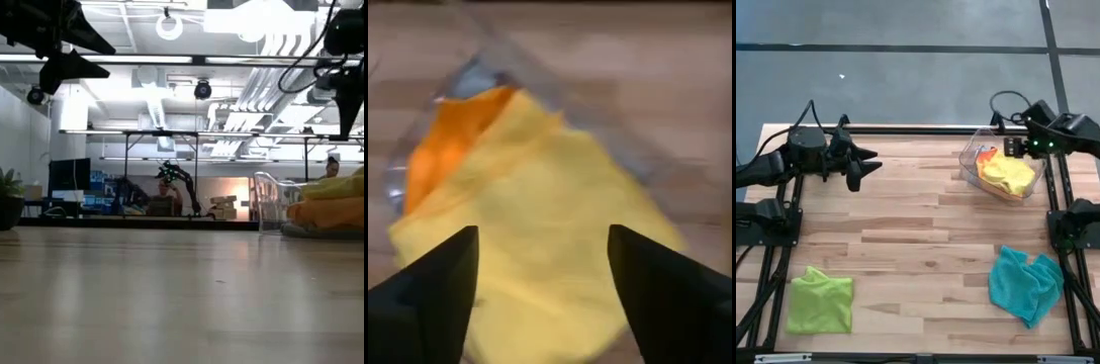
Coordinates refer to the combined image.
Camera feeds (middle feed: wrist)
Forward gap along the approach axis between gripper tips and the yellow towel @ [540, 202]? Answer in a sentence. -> The along-axis distance from the fingertips to the yellow towel @ [540, 202] works out to 4.4 in.
